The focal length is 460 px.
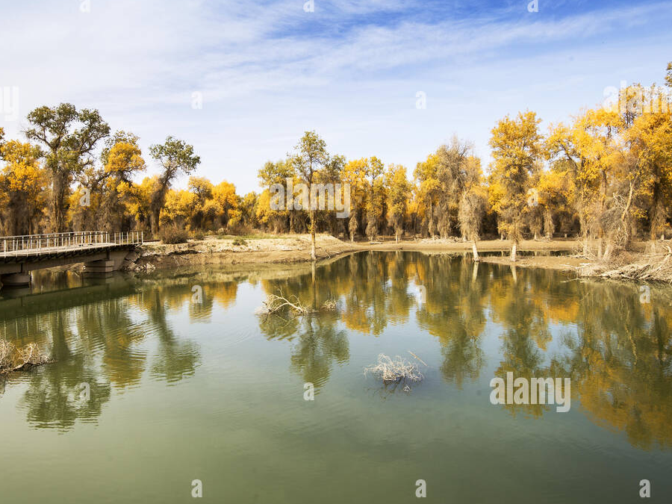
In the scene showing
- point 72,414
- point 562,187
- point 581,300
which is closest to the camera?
point 72,414

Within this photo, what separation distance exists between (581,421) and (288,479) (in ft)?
24.1

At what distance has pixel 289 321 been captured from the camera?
2280 centimetres

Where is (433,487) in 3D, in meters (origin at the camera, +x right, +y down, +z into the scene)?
(1.76, 4.31, 8.77)

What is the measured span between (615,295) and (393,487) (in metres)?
25.1

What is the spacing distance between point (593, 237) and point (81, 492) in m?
42.3

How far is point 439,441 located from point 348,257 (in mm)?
45930

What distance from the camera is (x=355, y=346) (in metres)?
18.1

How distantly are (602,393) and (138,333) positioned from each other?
18143 mm

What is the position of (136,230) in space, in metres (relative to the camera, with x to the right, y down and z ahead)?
(-28.62, -3.12, 64.03)

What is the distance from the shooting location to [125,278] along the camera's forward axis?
1647 inches

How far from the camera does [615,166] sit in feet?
127

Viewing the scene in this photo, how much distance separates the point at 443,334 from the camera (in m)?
19.5

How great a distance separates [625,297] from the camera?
27.7 m

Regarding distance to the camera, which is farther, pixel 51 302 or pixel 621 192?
pixel 621 192

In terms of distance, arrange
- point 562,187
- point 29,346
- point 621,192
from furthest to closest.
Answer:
1. point 562,187
2. point 621,192
3. point 29,346

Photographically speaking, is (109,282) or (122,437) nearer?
(122,437)

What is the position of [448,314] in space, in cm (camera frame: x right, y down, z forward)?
(546, 306, 2319)

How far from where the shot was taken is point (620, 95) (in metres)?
39.8

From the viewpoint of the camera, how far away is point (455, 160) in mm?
51234

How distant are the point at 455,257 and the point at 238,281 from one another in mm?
26492

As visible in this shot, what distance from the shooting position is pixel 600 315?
23.1m

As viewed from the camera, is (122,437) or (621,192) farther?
(621,192)
